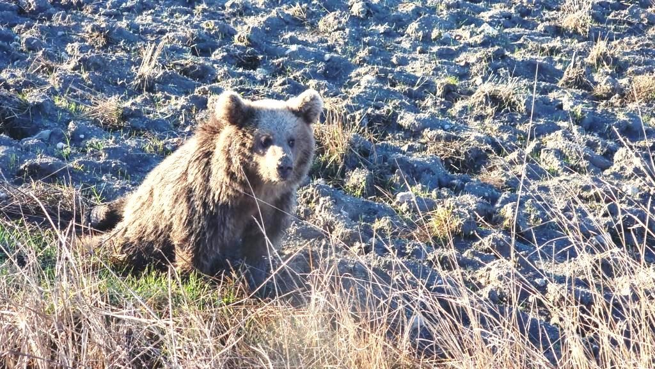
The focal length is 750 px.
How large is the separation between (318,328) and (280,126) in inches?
62.3

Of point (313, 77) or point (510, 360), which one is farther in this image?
point (313, 77)

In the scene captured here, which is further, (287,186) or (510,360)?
(287,186)

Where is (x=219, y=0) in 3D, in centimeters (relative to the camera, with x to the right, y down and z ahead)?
(-128, -217, 886)

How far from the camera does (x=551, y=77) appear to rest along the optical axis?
7.75 m

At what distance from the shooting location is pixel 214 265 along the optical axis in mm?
5211

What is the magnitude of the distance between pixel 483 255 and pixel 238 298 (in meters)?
1.85

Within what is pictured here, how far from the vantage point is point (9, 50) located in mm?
7504

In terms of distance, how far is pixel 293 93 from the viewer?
721 centimetres

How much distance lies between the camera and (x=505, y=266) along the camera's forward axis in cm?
518

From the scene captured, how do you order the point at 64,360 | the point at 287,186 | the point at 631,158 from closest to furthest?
the point at 64,360, the point at 287,186, the point at 631,158

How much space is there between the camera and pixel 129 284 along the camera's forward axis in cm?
473

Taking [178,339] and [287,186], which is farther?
[287,186]

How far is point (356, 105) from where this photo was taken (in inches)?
280

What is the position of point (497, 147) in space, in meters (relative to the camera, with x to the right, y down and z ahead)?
(1.53, -0.33, 6.76)

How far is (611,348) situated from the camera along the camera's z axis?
353cm

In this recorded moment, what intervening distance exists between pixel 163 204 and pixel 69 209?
92cm

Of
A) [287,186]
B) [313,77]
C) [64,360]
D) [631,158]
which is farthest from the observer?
[313,77]

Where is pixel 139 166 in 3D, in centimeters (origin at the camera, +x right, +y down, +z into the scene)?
(-158, -15, 630)

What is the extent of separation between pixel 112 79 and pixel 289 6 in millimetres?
2452

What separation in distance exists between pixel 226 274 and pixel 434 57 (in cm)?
388

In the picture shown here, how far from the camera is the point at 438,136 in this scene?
6.76m

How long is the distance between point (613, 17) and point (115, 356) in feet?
23.4
